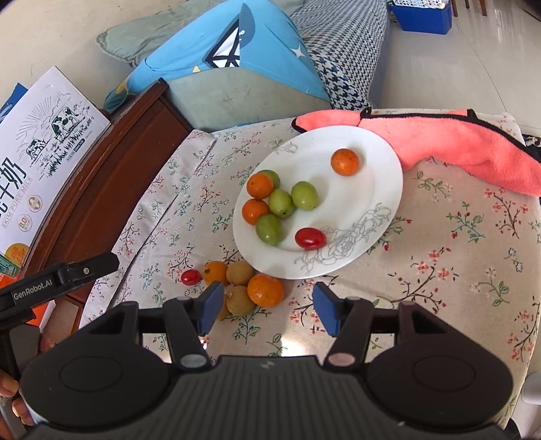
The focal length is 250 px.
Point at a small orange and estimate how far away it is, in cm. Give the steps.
Pixel: (265, 289)
Edge pixels: (247, 284), (283, 298)
Size in pixels = √((283 − 247)² + (298 − 284)²) = 39 px
Actual size ≈ 3.5 cm
Distance from the camera = focal length × actual size ÷ size in pixels = 250 × 3.5 ÷ 39 = 22.4 cm
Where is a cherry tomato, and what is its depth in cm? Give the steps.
Pixel: (310, 239)
Edge pixels: (295, 238), (326, 238)
Size in pixels = 326 − 295 = 31 px
Actual size ≈ 3.0 cm
Distance from the camera = focal length × actual size ÷ size in pixels = 250 × 3.0 ÷ 31 = 24.2 cm
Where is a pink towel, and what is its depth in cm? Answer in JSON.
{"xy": [455, 138], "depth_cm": 18.3}
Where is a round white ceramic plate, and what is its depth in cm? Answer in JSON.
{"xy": [357, 206], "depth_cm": 23.7}
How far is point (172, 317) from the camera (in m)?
0.078
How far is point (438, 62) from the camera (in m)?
0.784
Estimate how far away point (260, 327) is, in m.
0.229
